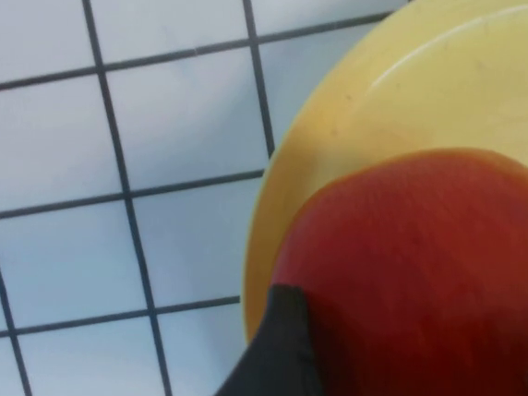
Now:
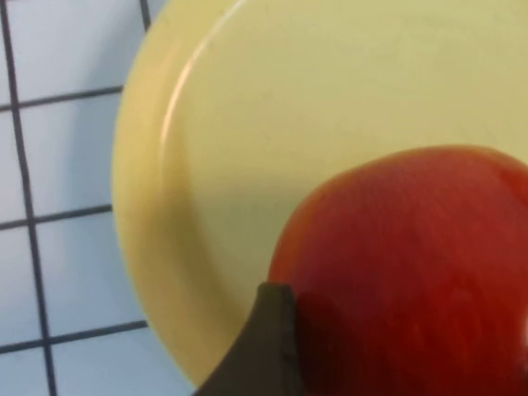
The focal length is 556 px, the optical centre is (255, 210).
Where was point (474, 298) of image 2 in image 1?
moved
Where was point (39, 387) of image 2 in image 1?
out of view
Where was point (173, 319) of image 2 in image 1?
out of view
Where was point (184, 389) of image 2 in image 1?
out of view
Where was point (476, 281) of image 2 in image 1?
moved
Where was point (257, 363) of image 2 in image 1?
on the gripper
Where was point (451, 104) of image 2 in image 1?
out of view
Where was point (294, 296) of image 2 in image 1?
on the gripper
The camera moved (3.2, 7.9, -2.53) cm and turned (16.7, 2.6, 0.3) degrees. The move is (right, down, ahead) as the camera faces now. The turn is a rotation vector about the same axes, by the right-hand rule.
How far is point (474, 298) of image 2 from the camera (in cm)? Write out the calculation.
Same point in image 1: it moved, so can't triangulate
Depth ≈ 8.8 cm
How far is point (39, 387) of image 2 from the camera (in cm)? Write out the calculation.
Same point in image 1: out of view, so can't triangulate
Depth ≈ 19.7 cm
